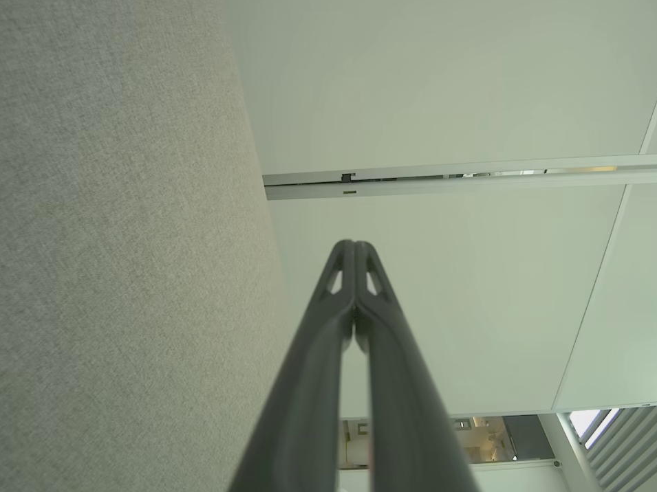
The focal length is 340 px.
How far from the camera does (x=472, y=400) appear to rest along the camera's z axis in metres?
1.329

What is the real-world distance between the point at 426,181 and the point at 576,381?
3.442 ft

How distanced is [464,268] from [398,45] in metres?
0.641

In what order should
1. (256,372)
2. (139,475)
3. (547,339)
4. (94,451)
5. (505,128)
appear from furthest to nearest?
(547,339) → (505,128) → (256,372) → (139,475) → (94,451)

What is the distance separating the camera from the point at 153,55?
236 mm

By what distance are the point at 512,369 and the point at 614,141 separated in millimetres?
843

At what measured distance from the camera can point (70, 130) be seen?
0.570 feet

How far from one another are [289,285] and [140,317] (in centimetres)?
84.9

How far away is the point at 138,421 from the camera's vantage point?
229 millimetres

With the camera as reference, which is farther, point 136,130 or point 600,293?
point 600,293

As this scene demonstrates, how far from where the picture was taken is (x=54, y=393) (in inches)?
6.82

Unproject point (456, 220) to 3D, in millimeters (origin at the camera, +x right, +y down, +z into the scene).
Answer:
(358, -74, 919)

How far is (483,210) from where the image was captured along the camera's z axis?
0.898 m

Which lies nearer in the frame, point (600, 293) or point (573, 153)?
point (573, 153)

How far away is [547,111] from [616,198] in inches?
13.29

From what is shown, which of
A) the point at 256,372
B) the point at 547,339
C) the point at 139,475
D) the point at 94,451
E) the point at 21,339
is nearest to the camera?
the point at 21,339

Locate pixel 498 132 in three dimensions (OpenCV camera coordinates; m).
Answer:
(0.414, -0.279, 0.785)

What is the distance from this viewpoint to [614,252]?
0.938m

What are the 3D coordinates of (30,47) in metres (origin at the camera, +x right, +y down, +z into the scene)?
(-0.139, -0.093, 0.151)

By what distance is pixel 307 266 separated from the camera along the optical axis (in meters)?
1.035

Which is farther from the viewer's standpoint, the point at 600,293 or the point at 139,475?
the point at 600,293

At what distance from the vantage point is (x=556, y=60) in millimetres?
688

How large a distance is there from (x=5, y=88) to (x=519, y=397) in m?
1.613
